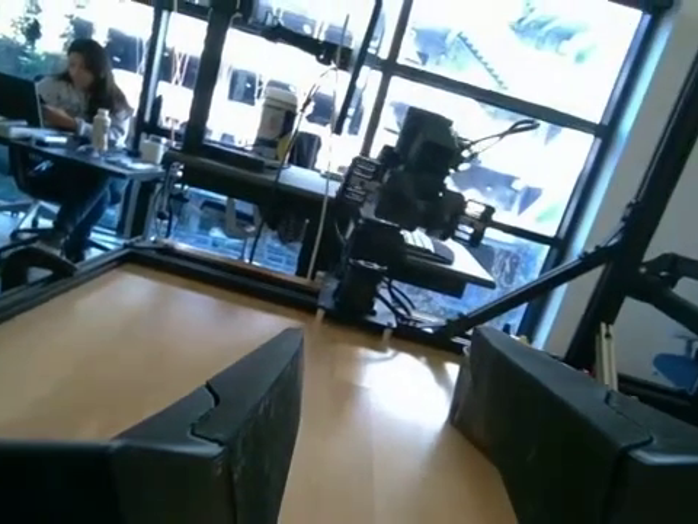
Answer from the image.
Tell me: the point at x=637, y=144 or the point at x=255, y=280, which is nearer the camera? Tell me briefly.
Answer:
The point at x=255, y=280, it seems.
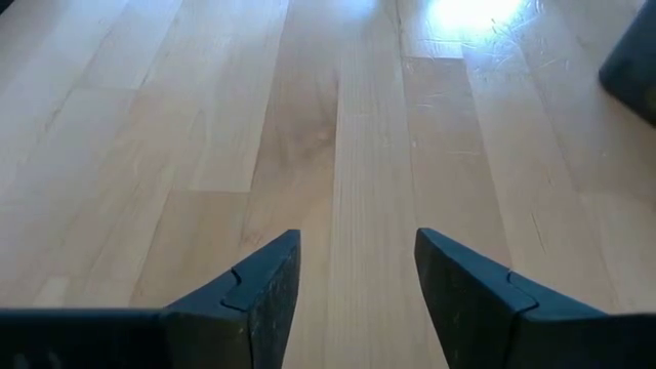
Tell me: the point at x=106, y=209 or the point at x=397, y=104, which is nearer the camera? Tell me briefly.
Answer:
The point at x=106, y=209, it seems.
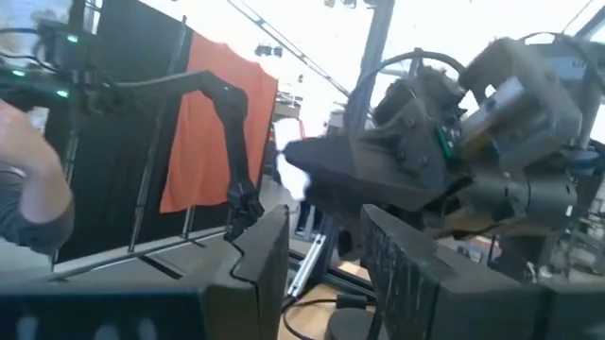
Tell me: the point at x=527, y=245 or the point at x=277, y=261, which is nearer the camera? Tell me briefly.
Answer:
The point at x=277, y=261, it seems.
